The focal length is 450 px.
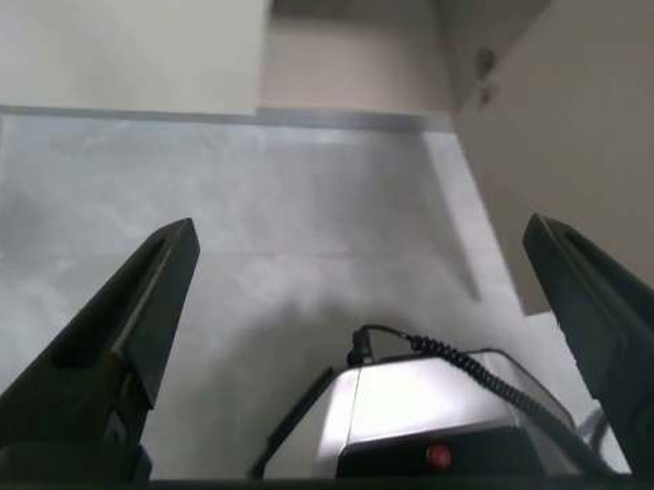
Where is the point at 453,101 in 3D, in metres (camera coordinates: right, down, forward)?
(0.244, -0.279, 0.866)

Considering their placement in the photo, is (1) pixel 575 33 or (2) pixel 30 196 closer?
(1) pixel 575 33

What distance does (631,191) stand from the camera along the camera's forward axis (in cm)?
54.8

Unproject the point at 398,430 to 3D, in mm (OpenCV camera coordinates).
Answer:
(85, 223, 530)

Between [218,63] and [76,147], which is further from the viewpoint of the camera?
[76,147]

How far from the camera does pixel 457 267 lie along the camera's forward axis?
898 mm

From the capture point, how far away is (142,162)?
0.827m

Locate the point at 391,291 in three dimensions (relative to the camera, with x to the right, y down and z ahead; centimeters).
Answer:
(12.2, 9.0, 85.0)

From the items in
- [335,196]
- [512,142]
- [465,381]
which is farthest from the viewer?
[335,196]

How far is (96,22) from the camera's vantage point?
55.0 cm

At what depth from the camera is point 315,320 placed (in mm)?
804

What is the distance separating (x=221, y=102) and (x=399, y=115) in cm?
32.6

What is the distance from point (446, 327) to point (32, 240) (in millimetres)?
749

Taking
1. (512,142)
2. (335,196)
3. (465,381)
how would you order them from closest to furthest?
1. (465,381)
2. (512,142)
3. (335,196)

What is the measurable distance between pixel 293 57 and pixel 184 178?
302mm

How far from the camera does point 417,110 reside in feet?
2.750

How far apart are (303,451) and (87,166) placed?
630 millimetres

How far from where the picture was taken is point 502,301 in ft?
2.932

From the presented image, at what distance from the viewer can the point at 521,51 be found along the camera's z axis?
0.686 metres

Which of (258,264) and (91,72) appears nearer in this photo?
(91,72)

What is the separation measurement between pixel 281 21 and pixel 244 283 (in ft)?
1.624

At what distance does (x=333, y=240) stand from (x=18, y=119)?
1.979 ft

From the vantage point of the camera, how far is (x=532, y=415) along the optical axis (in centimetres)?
57.8
